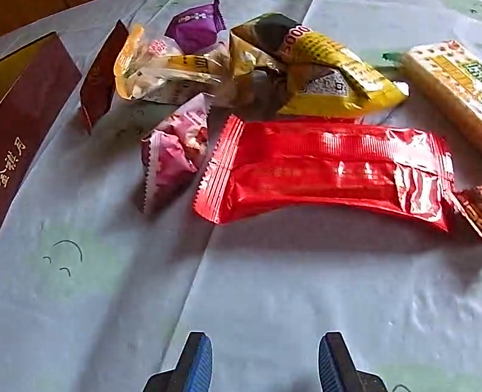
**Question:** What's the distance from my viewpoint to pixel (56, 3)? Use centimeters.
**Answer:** 102.6 centimeters

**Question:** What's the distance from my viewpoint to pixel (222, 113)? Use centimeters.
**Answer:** 22.4 centimeters

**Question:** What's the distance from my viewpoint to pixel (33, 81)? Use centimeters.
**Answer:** 25.5 centimeters

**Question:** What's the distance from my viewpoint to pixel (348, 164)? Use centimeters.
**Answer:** 15.8 centimeters

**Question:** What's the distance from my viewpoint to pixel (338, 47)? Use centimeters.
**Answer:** 18.2 centimeters

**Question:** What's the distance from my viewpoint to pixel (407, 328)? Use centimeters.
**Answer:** 12.5 centimeters

